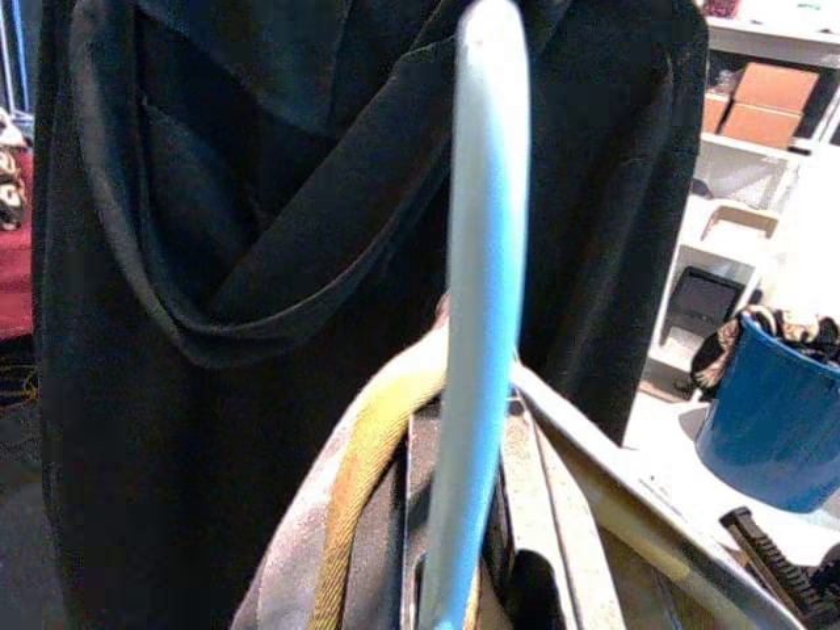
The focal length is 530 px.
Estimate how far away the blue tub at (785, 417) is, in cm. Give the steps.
Real size ≈ 27.6 cm
Edge pixels: (754, 496), (809, 360)
Size in the image = √((809 − 754)² + (496 − 360)²) = 147 px
Distance from the camera = focal length × real size ÷ size in the image = 530 × 27.6 ÷ 147 = 99.5 cm
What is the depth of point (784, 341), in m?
0.969
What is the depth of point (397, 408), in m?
0.085
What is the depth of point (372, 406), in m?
0.087
